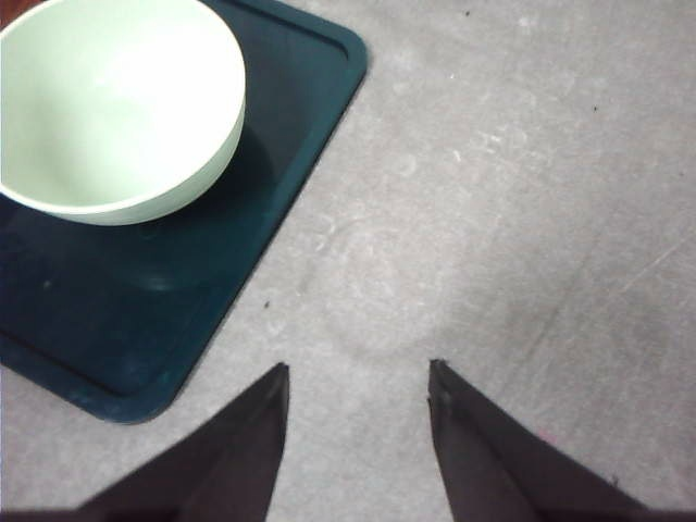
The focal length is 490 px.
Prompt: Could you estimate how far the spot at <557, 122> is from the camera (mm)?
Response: 310 millimetres

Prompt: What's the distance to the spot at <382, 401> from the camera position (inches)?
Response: 9.9 inches

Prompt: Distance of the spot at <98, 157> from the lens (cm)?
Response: 28.3 centimetres

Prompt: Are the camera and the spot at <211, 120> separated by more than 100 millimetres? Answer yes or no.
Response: yes

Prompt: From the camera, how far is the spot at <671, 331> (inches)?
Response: 10.5 inches

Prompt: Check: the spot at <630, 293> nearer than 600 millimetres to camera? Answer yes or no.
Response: yes

